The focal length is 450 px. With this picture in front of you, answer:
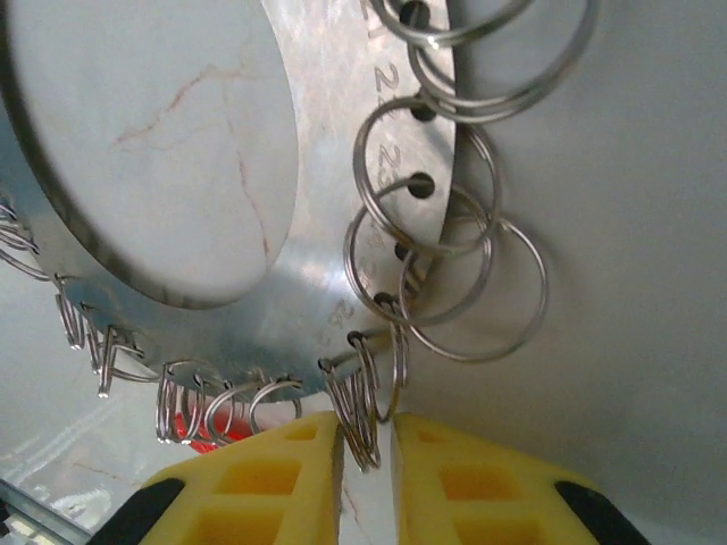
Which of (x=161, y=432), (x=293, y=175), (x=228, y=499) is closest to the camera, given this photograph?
(x=228, y=499)

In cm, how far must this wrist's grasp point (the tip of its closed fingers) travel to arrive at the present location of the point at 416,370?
1.7

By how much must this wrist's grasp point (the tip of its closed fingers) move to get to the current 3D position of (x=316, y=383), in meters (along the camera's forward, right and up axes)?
(0.004, -0.011, 0.009)

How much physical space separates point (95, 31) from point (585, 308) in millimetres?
108

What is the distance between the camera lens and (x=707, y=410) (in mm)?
67

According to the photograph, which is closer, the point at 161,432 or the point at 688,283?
the point at 688,283

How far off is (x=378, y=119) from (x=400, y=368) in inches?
1.78

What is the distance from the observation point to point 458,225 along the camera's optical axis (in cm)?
7.2

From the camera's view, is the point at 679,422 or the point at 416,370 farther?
the point at 416,370

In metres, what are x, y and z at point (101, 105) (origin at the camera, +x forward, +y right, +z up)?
(0.100, -0.059, 0.038)

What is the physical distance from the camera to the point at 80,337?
0.137 m

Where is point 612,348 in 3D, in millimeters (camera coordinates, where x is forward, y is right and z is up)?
(70, 40, -12)

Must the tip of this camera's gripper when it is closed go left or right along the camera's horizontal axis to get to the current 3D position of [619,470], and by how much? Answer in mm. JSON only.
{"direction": "right", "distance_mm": 45}

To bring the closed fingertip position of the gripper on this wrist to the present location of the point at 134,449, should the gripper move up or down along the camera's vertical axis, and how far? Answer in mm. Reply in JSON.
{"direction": "down", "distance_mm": 37}

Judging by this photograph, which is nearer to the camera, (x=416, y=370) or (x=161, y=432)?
(x=416, y=370)

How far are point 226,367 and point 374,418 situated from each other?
44mm

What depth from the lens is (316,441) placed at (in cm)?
7.6

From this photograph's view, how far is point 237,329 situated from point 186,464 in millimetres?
40

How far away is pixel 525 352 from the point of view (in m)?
0.078

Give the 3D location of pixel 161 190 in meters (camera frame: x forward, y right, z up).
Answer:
(0.103, -0.046, 0.019)

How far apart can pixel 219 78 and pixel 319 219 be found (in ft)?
0.106

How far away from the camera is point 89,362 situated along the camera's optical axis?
0.161 metres

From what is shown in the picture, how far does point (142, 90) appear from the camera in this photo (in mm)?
93

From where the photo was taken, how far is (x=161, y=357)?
12.4 cm

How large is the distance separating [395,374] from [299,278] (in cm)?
2.7

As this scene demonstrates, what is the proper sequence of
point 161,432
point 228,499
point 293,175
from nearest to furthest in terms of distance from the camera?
point 228,499 → point 293,175 → point 161,432

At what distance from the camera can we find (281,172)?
3.35 inches
